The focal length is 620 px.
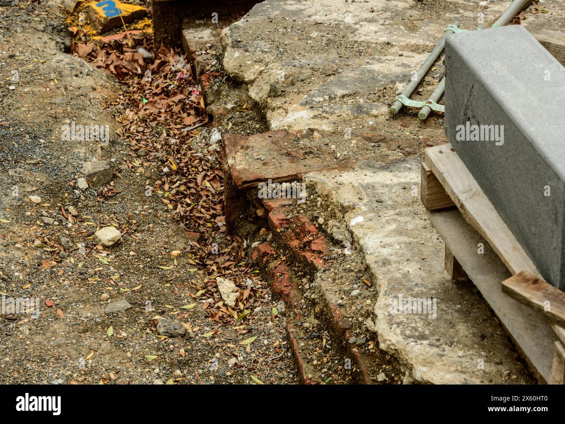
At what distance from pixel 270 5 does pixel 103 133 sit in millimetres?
2244

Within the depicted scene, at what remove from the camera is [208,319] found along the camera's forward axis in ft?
11.6

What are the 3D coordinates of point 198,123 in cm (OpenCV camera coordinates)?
(-77, -81, 563)

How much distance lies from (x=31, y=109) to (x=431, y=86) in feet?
10.7

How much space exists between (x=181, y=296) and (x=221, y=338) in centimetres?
45

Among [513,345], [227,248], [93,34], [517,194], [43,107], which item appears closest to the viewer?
[517,194]

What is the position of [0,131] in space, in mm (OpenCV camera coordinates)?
(-2213, -635, 4853)

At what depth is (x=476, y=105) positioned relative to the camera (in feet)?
7.75

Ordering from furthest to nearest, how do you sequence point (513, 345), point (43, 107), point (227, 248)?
point (43, 107), point (227, 248), point (513, 345)

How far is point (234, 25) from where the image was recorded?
5.83 meters

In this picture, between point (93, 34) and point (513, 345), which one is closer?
point (513, 345)

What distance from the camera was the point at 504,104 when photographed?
2.13 metres

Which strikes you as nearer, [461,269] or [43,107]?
[461,269]

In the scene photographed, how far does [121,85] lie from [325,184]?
3306mm

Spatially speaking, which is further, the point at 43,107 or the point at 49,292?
the point at 43,107

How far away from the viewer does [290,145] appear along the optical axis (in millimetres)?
4195

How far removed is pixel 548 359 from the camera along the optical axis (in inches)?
83.2

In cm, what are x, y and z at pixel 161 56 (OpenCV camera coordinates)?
(-129, -166, 658)

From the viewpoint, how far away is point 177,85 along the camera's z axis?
6.14 metres

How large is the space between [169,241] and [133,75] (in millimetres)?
2835

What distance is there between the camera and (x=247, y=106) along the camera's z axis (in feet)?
16.6
